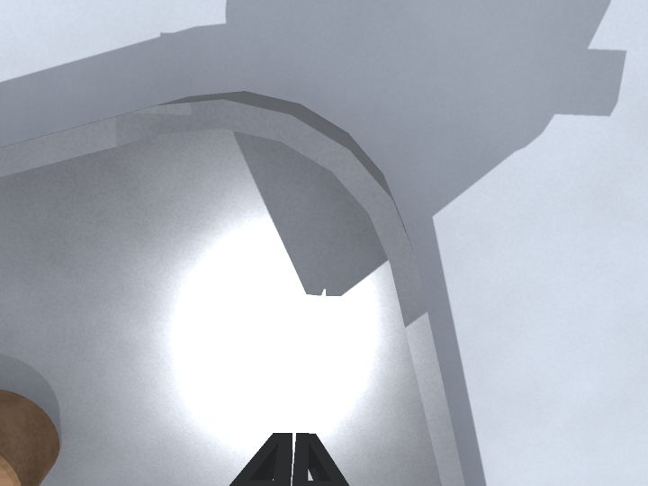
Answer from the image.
How distant is pixel (203, 329) from pixel (607, 43) (mm)?

I'd say 135 millimeters.

At what distance from the camera does pixel (343, 276) appear (mm)?

158 millimeters or so.

From the camera, how far is pixel (241, 28) (mm)?

Somewhere near 140 millimeters.

Length of the straight line joining pixel (345, 210) and pixel (441, 333) (mm)?

approx 50 millimeters

Can you tell if pixel (441, 333) is more than 70 millimeters away from the camera? Reply YES or NO.

YES

What's the depth of pixel (203, 329) in this frame (mm)?

Looks like 165 millimeters.

